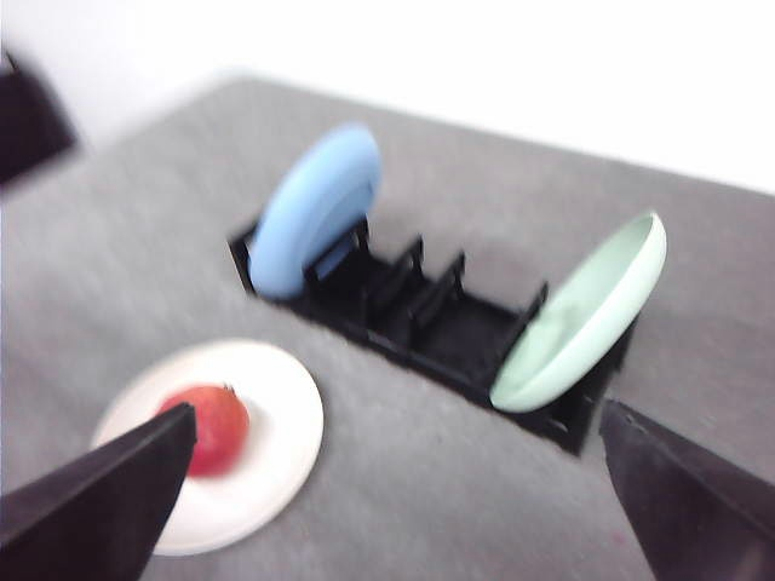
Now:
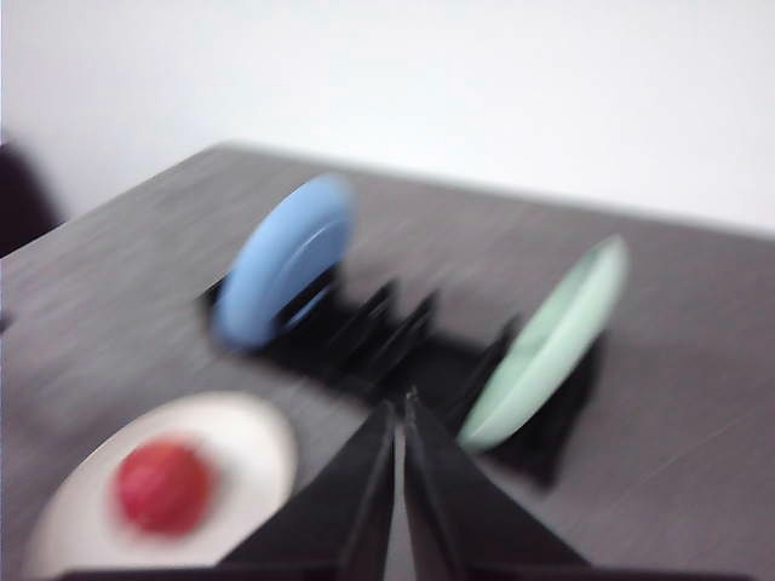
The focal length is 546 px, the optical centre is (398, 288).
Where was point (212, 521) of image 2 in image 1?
[242, 466]
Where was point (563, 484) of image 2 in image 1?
[587, 452]
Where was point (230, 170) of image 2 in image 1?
[256, 106]
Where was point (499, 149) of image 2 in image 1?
[539, 98]
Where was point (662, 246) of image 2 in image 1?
[703, 211]
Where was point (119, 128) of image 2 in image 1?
[141, 56]
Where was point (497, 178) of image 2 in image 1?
[533, 129]
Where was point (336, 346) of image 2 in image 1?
[365, 303]
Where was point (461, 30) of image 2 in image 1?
out of view
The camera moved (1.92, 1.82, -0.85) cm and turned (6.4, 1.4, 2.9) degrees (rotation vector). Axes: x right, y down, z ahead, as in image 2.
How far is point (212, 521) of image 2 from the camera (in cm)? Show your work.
Match in image 1: (242, 466)
Lens distortion: small
Without the rotation = (242, 466) rotated by (-6.4, -1.4, -2.9) degrees = (231, 547)
Shift in y = 547 − 521 = 26 px
Pixels from centre = 547 − 288 = 259 px
Depth = (focal length × move down − pixels from centre × move ahead) / shift = (546 × 1.82 − 259 × (-0.85)) / 26 = (993.72 − (-220.15)) / 26 = 1213.87 / 26 = 46.7 cm
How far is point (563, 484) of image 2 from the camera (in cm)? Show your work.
Match in image 1: (587, 452)
Lens distortion: small
Without the rotation = (587, 452) rotated by (-6.4, -1.4, -2.9) degrees = (589, 509)
Shift in x = 589 − 563 = 26 px
Pixels from centre = 589 − 398 = 191 px
Depth = (focal length × move right − pixels from centre × move ahead) / shift = (546 × 1.92 − 191 × (-0.85)) / 26 = (1048.32 − (-162.35)) / 26 = 1210.67 / 26 = 46.6 cm
